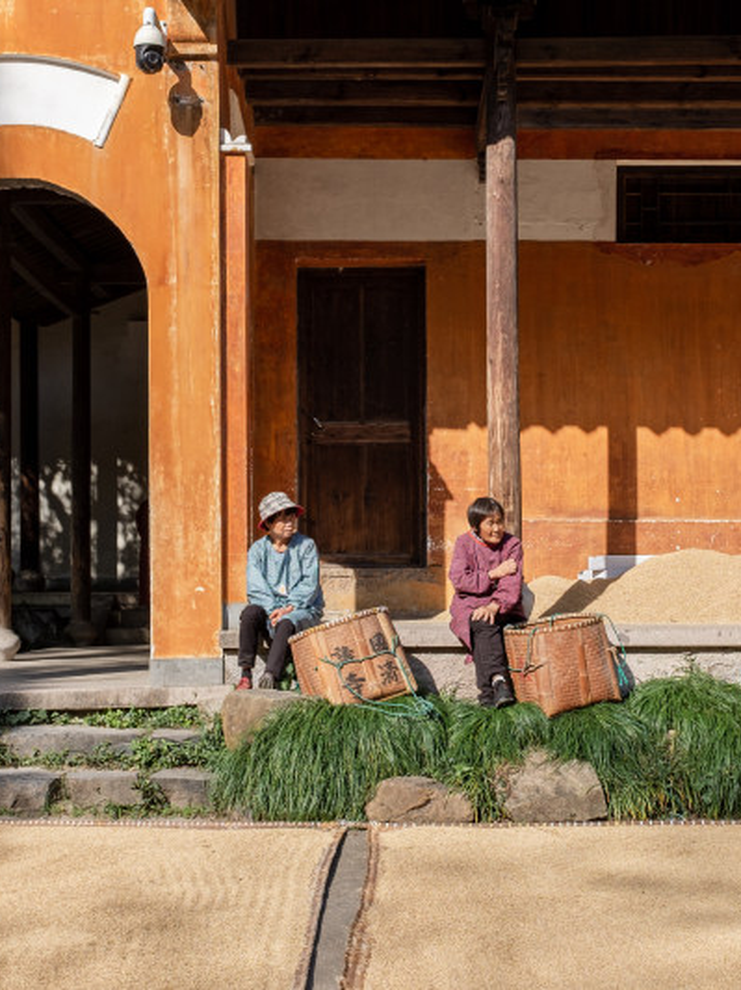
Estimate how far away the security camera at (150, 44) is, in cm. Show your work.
Edges: (149, 6), (149, 74)
Physical size ≈ 35.4 cm
Apparent size = 74 − 6 = 68 px
Focal length ≈ 1260 px
Depth = focal length × physical size ÷ apparent size = 1260 × 35.4 ÷ 68 = 655.9 cm
